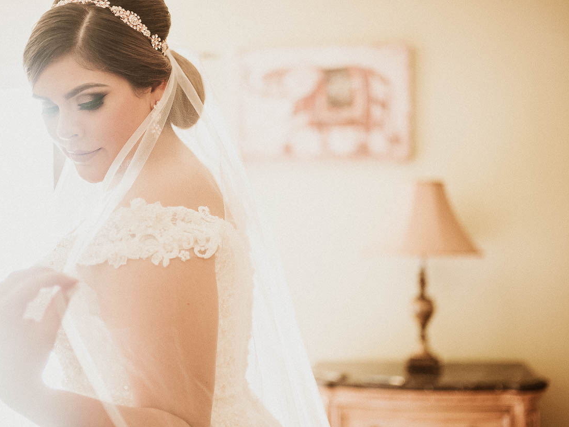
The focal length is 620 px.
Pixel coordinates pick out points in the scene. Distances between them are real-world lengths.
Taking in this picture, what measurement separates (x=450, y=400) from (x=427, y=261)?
769 millimetres

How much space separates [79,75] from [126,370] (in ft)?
1.39

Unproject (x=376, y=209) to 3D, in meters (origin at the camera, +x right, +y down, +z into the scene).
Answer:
(0.45, -0.02, 3.09)

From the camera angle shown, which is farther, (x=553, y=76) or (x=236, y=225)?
(x=553, y=76)

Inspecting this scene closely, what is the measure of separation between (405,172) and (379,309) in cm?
69

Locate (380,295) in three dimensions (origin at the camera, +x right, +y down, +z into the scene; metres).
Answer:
(0.48, 0.40, 3.08)

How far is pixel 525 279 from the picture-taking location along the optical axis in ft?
9.81

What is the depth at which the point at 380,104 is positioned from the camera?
3057 mm

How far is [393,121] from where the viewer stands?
10.0 ft

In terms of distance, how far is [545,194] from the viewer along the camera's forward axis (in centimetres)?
298

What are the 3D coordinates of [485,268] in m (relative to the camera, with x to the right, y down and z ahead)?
(0.97, 0.26, 3.01)

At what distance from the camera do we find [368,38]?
309cm

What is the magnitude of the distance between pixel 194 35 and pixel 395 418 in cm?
209

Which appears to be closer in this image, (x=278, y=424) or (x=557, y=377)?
(x=278, y=424)

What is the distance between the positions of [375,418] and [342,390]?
172 millimetres

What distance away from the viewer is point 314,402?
1142 millimetres

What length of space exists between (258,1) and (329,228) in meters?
1.21

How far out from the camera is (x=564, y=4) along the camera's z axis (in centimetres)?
297

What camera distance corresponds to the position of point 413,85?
3.05m

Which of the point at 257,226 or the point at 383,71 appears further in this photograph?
the point at 383,71

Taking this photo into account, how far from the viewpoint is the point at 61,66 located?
0.90m
